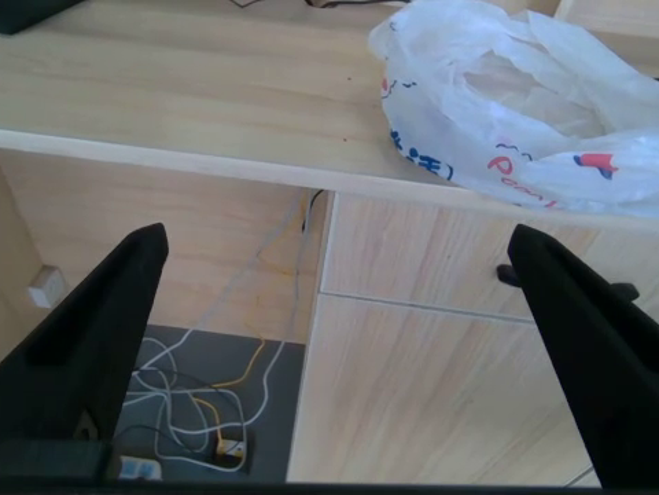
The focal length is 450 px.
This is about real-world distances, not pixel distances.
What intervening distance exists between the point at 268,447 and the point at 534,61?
1038 millimetres

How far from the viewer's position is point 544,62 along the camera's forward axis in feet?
1.654

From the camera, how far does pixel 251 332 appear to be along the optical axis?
4.430 feet

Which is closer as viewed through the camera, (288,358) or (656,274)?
(656,274)

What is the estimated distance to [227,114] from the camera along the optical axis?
429mm

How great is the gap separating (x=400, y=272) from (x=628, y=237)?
0.197 m

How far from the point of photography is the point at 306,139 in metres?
0.409

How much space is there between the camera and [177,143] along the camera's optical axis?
1.254 feet

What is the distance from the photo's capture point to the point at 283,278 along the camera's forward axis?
1.174 m

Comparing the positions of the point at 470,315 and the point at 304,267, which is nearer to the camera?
the point at 470,315

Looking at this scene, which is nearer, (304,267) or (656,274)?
(656,274)

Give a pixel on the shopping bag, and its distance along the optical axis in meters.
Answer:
(542,96), 0.498 meters

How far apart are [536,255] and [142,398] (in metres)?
1.293

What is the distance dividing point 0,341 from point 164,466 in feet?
1.703

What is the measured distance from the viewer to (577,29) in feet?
1.649

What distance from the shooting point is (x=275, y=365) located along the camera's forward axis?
4.259 feet

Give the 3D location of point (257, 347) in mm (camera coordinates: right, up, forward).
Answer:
(-210, -295, 1330)

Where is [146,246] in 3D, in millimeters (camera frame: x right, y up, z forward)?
(-48, 0, 117)
